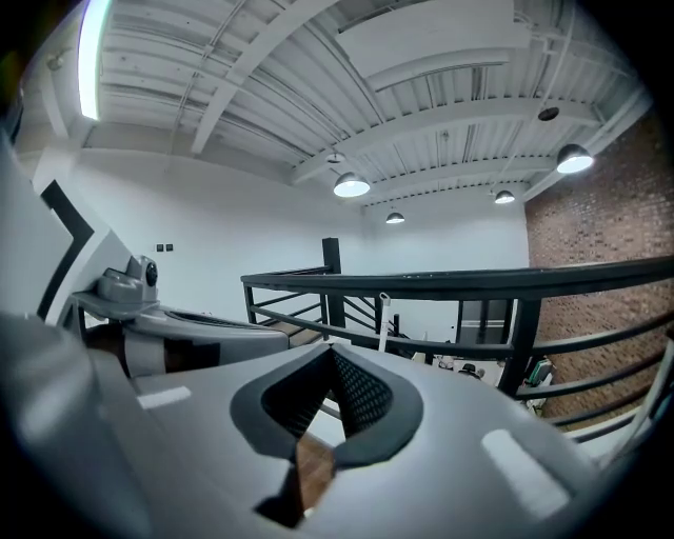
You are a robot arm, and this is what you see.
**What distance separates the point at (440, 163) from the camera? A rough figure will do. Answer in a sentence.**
The picture puts the point at (440, 163) at a depth of 9 ft.

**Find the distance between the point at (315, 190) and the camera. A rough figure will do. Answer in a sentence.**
The picture puts the point at (315, 190) at a depth of 11 ft.

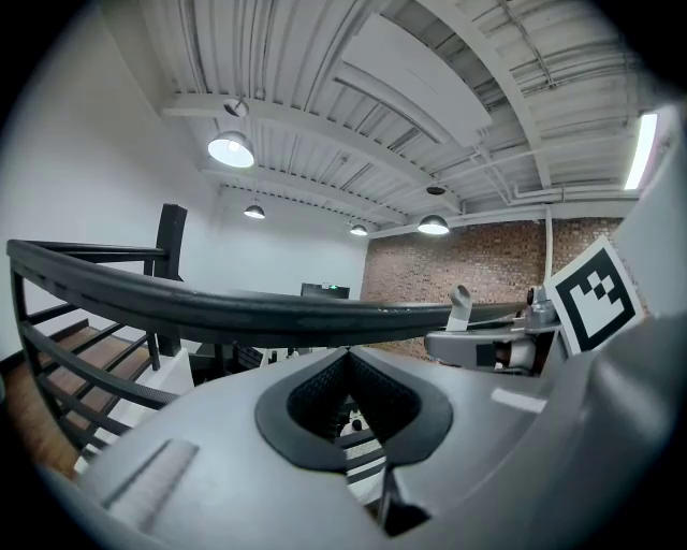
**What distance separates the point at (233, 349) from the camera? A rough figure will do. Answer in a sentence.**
The picture puts the point at (233, 349) at a depth of 11 ft.

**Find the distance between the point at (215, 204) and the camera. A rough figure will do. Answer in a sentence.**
The picture puts the point at (215, 204) at a depth of 12 ft.

